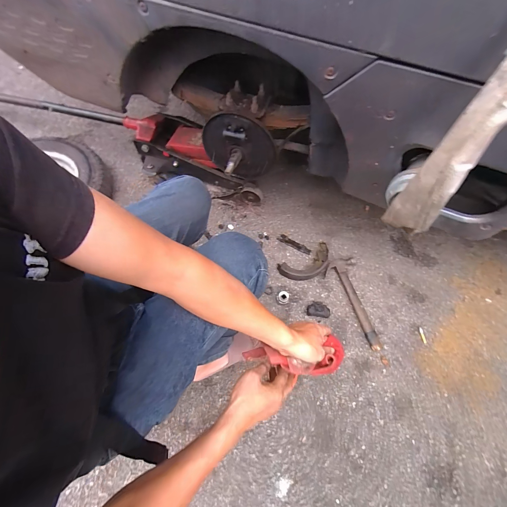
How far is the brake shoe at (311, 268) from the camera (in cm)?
87.8
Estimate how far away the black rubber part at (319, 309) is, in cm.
82.0
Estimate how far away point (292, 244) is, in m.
0.933
